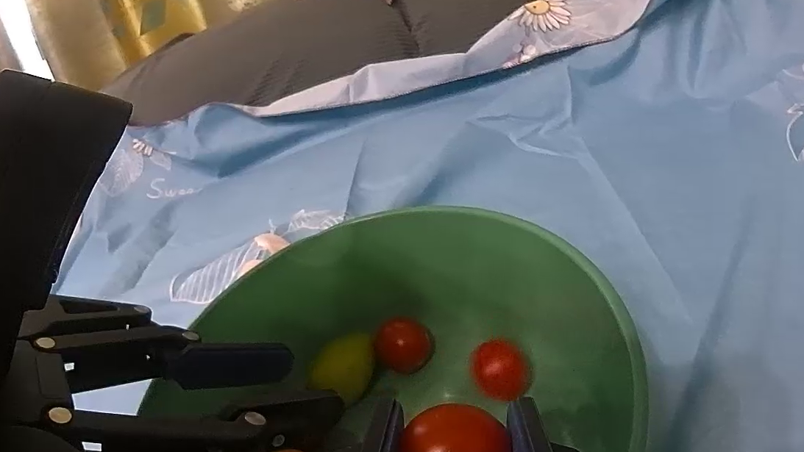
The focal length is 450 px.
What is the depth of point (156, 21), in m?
0.72
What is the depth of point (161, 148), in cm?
47.7
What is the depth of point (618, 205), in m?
0.30
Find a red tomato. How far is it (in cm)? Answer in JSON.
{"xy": [455, 451], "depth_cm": 10.3}
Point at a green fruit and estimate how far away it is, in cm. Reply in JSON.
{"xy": [345, 365], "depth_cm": 22.2}
